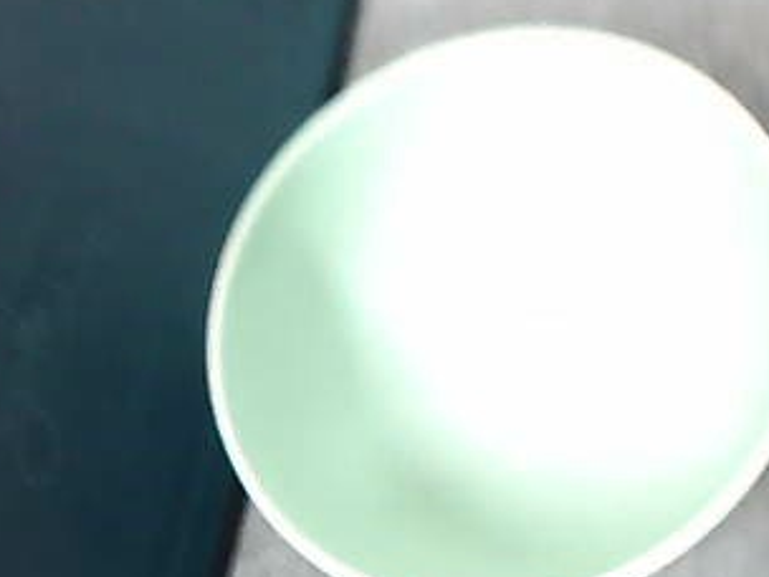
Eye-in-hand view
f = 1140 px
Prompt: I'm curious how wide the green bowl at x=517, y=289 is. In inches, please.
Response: 5.5 inches

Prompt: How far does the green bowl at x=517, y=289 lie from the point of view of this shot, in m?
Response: 0.308 metres

